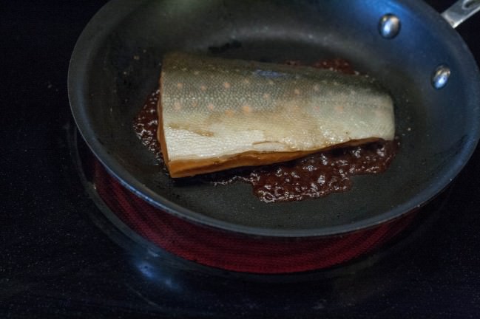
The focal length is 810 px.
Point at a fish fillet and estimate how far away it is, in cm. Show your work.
Location: (262, 112)
Edge pixels: (160, 114), (393, 110)
Size in the image = √((393 - 160)² + (114 - 110)²) = 233 px
Real size ≈ 14.0 cm
Depth = focal length × real size / size in the image = 810 × 14.0 / 233 = 48.7 cm
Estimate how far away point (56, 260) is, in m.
0.447
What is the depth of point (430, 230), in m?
0.481
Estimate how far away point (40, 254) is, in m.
0.449
